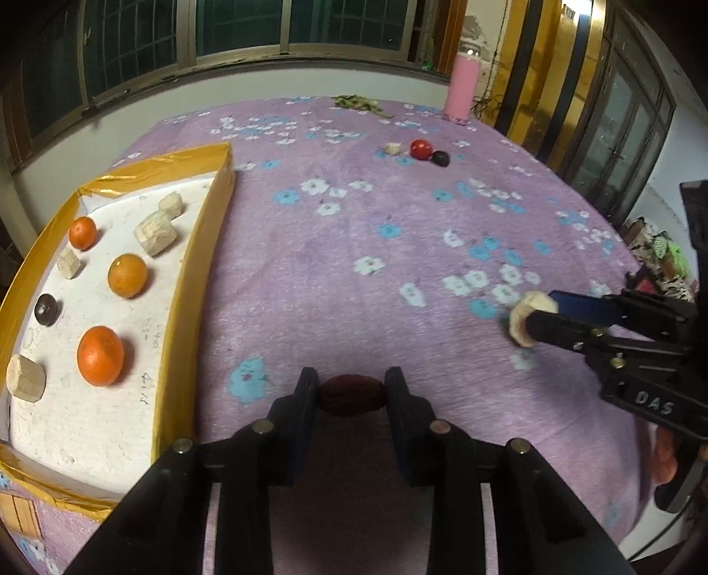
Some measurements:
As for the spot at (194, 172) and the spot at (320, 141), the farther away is the spot at (320, 141).
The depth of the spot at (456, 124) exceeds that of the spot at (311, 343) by 36.7 centimeters.
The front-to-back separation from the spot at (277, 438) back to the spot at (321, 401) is 3.7 centimeters.
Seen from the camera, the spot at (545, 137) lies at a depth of 94.7 centimeters.
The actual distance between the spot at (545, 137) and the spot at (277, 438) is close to 165.4 centimeters.
